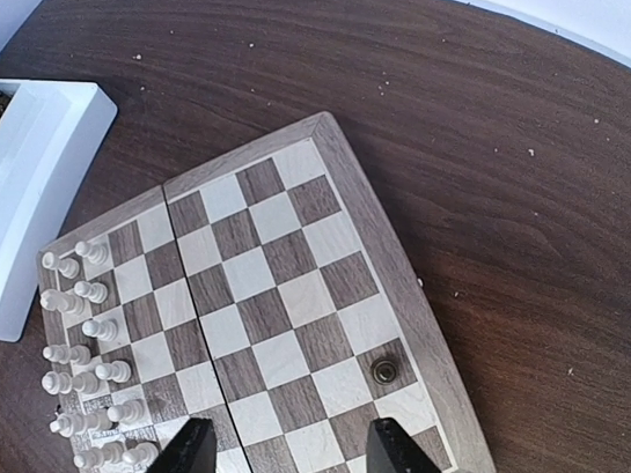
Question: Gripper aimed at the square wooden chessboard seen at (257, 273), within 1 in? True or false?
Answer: False

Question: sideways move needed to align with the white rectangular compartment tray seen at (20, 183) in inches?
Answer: Left 11.4 in

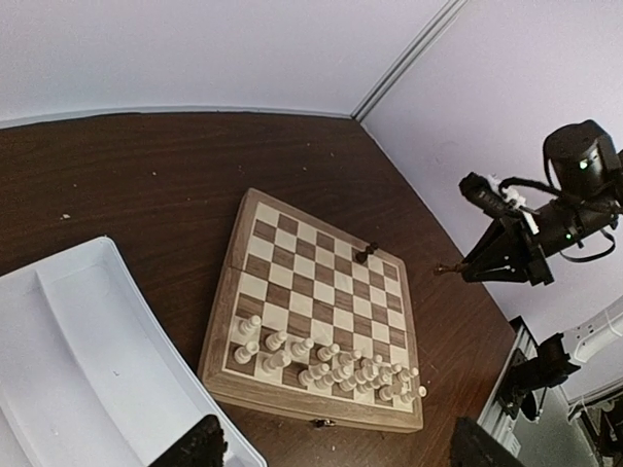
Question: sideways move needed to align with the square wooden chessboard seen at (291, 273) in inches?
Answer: Left 2.3 in

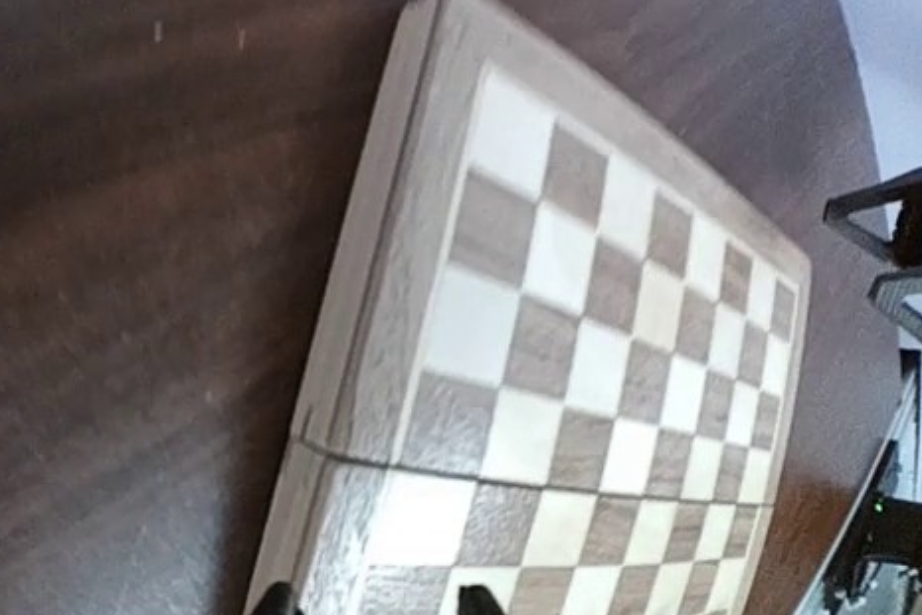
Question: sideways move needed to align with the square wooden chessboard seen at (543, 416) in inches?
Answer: Right 2.0 in

